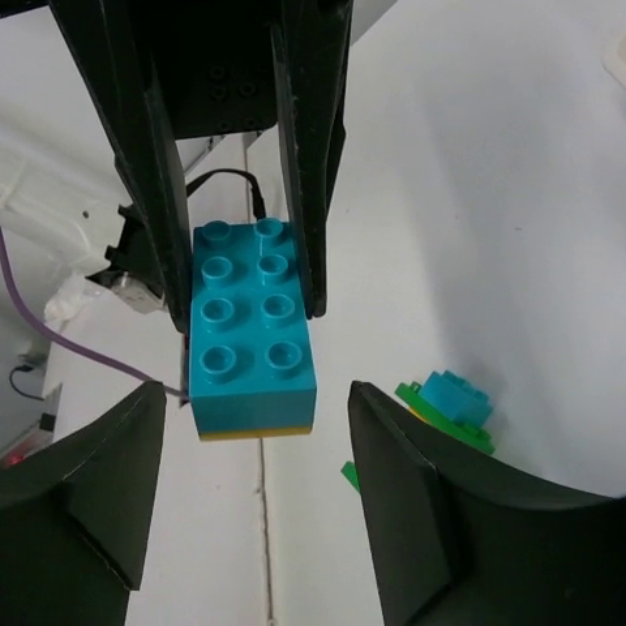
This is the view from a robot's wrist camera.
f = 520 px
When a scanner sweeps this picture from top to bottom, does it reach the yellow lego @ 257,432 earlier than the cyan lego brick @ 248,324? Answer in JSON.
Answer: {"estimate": "no"}
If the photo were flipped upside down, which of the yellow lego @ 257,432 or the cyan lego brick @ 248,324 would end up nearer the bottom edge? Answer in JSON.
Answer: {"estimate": "the cyan lego brick"}
